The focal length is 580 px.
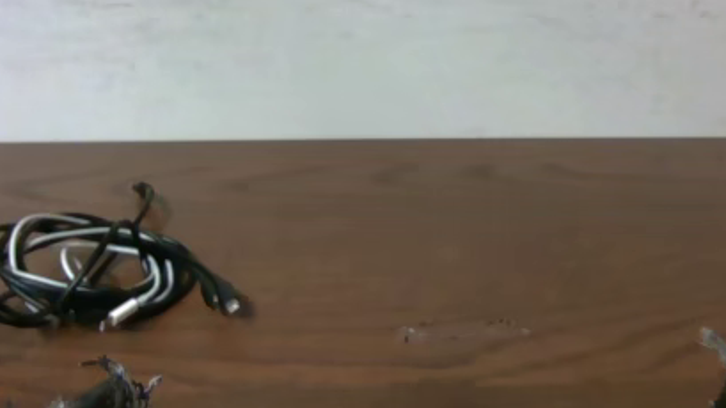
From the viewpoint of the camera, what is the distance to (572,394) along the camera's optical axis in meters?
0.308

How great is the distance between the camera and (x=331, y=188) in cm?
53.0

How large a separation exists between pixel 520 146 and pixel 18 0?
510 millimetres

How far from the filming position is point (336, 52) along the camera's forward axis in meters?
0.586

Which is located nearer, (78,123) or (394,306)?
(394,306)

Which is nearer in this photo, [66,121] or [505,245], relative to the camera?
[505,245]

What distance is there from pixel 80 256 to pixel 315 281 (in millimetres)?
180

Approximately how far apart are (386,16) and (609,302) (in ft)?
1.133

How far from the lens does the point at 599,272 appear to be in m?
0.404

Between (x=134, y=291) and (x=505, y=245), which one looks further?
(x=505, y=245)

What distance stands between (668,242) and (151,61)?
1.673 ft

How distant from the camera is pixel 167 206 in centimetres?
50.8

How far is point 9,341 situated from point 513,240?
34.8 centimetres

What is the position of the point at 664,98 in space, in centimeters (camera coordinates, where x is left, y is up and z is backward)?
(-32.5, 11.4, -59.3)

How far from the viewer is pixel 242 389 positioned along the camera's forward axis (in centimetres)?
32.3

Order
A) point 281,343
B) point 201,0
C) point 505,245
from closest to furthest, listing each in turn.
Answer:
point 281,343 < point 505,245 < point 201,0

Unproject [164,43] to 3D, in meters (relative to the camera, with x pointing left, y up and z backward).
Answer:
(0.193, 0.158, -0.589)

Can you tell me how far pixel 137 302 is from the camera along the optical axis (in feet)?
1.224

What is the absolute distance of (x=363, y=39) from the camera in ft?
1.899

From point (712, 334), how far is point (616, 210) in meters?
0.159

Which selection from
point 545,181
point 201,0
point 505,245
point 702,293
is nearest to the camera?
point 702,293

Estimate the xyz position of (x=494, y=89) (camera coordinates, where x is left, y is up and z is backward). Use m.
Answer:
(-0.139, 0.120, -0.597)

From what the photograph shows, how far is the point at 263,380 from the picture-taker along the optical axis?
0.329 m
